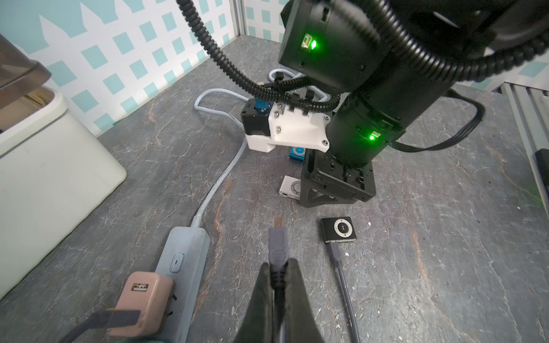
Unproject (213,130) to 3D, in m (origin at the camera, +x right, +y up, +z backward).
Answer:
(-0.123, 0.064, -0.367)

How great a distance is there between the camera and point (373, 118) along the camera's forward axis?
0.476 feet

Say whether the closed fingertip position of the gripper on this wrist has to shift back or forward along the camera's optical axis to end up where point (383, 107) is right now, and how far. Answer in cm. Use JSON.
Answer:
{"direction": "forward", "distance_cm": 3.9}

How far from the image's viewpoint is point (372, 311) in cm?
20.7

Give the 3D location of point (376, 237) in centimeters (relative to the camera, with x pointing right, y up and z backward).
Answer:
(13.0, -8.8, -25.2)

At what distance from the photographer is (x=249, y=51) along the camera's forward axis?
0.55 metres

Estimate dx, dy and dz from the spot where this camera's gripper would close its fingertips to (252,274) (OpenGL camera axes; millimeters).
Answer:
(-30, -71, -133)

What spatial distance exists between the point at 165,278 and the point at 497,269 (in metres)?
0.37

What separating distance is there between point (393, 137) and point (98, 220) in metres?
0.37

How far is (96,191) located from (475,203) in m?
0.54

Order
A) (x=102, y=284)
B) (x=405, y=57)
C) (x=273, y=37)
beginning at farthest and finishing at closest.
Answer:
(x=273, y=37), (x=102, y=284), (x=405, y=57)

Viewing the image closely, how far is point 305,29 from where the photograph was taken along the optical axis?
0.10 meters

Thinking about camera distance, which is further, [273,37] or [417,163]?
[273,37]

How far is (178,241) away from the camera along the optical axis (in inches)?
8.81

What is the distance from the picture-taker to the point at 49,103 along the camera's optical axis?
19.2 cm

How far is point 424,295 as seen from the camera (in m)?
0.21

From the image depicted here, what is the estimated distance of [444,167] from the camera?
315 mm

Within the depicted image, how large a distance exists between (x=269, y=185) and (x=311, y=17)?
0.740 feet

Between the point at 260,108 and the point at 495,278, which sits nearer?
the point at 260,108

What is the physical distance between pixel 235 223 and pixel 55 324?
205 millimetres

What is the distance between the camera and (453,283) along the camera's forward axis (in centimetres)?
22.2

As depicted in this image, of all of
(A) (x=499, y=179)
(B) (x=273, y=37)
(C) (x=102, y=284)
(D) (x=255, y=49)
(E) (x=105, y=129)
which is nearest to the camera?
(C) (x=102, y=284)

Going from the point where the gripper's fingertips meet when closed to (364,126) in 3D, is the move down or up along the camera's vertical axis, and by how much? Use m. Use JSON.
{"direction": "up", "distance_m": 0.080}

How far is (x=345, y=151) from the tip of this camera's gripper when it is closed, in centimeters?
12.2

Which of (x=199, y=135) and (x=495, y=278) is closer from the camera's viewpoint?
(x=495, y=278)

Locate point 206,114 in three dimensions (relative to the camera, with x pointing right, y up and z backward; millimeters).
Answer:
(-146, 99, -395)

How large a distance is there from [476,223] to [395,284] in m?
0.15
